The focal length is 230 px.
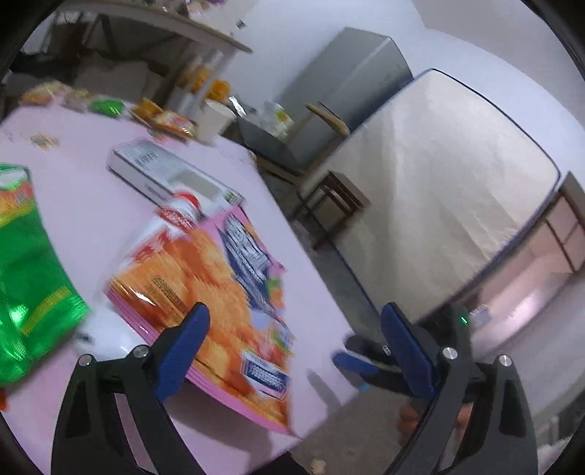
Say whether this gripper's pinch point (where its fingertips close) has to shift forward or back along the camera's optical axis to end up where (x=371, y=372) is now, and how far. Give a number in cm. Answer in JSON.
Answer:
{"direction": "forward", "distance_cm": 10.2}

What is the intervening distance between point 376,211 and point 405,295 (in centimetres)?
61.3

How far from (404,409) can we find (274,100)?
2280 millimetres

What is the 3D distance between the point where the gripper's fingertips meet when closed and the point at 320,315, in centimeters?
18.0

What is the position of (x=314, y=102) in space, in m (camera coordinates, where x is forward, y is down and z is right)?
(1.482, -1.118, 0.165)

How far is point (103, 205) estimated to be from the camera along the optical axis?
17.8cm

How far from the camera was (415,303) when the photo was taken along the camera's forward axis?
1.299 meters

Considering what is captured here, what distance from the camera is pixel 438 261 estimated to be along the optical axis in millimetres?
1222

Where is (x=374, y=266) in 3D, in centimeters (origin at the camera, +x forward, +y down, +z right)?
(148.1, 13.7, 56.0)

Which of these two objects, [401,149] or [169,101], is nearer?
[169,101]

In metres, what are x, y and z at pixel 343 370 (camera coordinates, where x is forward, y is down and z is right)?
(0.245, 0.154, 0.062)

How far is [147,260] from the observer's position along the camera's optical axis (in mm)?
123

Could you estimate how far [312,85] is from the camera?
4.977 ft

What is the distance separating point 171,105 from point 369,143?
1.463 m

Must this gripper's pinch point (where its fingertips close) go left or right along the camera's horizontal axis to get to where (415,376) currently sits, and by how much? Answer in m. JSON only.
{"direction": "right", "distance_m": 0.049}

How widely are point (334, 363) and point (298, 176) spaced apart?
0.856 meters

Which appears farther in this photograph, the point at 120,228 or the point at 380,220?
the point at 380,220

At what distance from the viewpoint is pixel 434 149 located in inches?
49.22

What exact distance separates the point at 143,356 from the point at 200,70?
1278 millimetres

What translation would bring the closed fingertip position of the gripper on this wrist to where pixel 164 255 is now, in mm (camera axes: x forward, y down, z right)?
(5, -29, -87)

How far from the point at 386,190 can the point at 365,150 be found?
0.380m

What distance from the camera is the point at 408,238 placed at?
1347 millimetres

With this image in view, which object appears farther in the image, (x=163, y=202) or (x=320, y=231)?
(x=320, y=231)

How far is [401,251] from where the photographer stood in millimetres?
1369

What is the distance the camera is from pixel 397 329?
89 mm

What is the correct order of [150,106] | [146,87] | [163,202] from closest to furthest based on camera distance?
[163,202], [150,106], [146,87]

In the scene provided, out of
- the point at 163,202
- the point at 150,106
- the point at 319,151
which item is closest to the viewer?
the point at 163,202
